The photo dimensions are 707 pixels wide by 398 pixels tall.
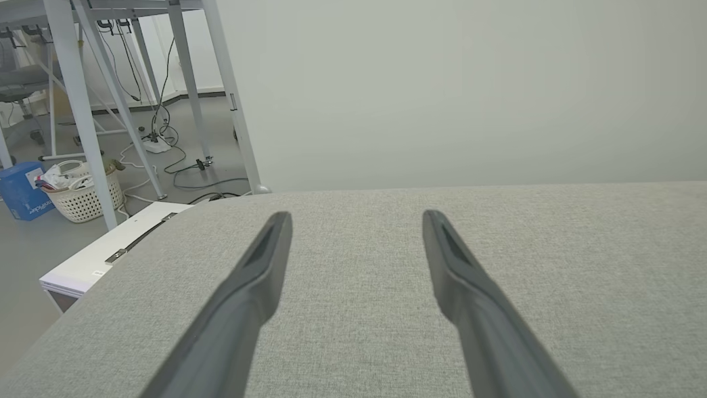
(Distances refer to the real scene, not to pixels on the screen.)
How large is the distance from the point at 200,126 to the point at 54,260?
793 mm

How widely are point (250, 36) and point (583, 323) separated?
0.638 meters

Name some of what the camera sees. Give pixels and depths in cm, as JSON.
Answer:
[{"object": "white basket", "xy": [83, 193], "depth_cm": 115.0}, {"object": "blue box", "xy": [19, 189], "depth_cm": 121.1}]

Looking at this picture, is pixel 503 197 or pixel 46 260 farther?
pixel 46 260

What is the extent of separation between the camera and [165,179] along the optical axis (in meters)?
1.485

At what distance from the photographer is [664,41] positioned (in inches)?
20.01

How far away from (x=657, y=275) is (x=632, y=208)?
0.122 m

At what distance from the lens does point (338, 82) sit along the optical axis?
61.6cm

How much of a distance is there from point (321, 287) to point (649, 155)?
671 millimetres

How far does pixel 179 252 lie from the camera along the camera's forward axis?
0.374m

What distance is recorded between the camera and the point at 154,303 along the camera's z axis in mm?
302

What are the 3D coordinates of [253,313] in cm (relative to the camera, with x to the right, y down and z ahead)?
(-2.2, 2.6, 7.3)

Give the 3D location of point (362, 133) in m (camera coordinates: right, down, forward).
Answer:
(0.018, -0.132, 0.662)

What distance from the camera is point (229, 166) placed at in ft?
5.064

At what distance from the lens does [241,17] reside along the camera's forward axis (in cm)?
58.2

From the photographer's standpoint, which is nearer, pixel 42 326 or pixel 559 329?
pixel 559 329

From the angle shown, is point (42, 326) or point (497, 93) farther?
point (42, 326)

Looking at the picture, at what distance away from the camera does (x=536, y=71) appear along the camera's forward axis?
559 mm
